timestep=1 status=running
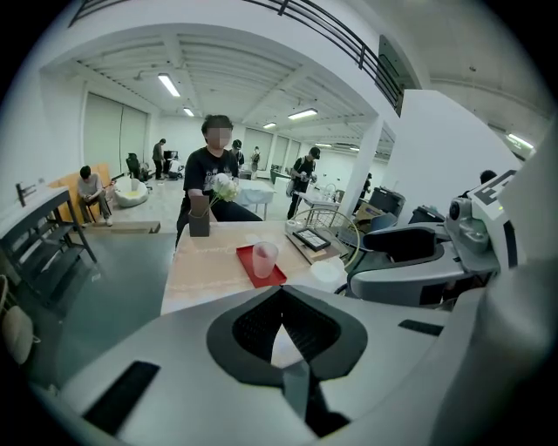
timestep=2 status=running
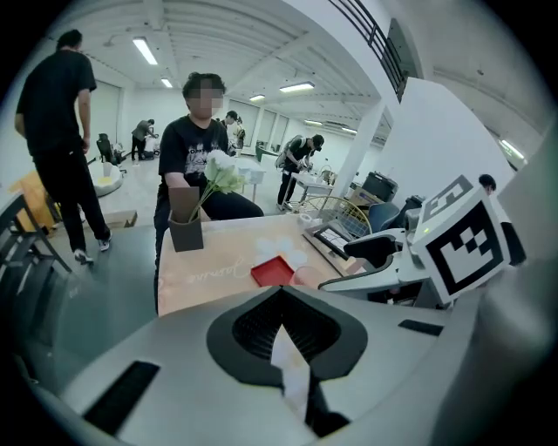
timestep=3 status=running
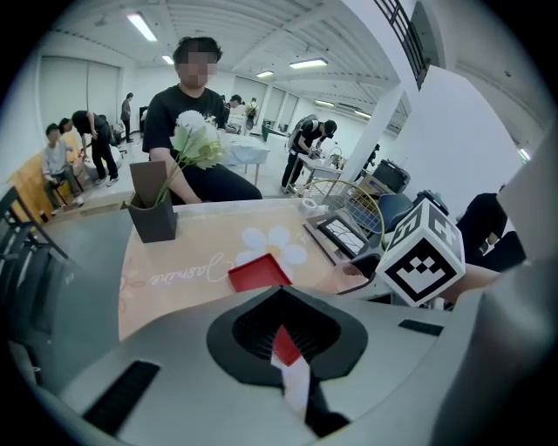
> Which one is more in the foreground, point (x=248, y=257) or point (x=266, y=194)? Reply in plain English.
It's point (x=248, y=257).
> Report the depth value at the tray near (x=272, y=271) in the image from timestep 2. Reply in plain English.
The depth is 1.1 feet.
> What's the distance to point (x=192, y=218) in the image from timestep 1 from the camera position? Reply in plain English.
The depth is 1.5 feet.
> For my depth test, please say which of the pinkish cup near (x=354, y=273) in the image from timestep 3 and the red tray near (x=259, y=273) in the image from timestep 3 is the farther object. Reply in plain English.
The red tray is further away.
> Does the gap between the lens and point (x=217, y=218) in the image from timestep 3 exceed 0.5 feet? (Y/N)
Y
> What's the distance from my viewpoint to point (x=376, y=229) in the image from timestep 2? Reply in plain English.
3.8 feet, roughly.
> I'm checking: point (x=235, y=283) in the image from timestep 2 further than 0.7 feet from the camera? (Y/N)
Y
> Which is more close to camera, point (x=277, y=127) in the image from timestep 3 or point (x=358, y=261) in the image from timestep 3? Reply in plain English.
That's point (x=358, y=261) in the image from timestep 3.
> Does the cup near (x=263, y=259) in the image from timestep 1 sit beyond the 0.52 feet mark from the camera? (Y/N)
Y
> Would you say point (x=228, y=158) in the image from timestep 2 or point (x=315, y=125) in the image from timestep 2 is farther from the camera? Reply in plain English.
Point (x=315, y=125) in the image from timestep 2 is deeper.
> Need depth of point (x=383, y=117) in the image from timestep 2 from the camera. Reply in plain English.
The depth is 6.6 feet.
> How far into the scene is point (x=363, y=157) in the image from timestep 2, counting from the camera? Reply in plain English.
Looks like 6.7 feet.
